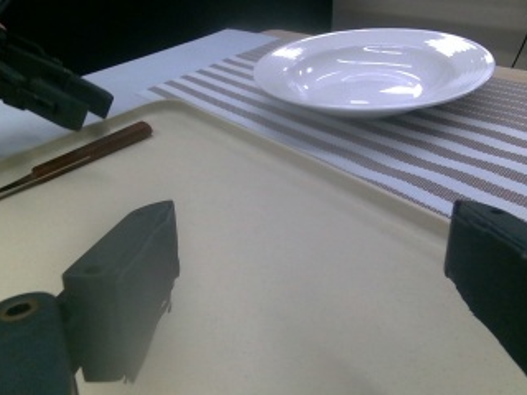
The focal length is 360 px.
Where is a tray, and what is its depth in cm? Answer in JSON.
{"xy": [320, 308], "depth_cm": 16.6}
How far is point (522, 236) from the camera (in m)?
0.08
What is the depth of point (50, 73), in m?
0.29
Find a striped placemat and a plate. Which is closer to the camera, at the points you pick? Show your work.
Striped placemat: pixel (519, 148), depth: about 25.6 cm
Plate: pixel (371, 73), depth: about 37.0 cm
Depths: 25.6 < 37.0
Answer: striped placemat
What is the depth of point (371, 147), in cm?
27.4
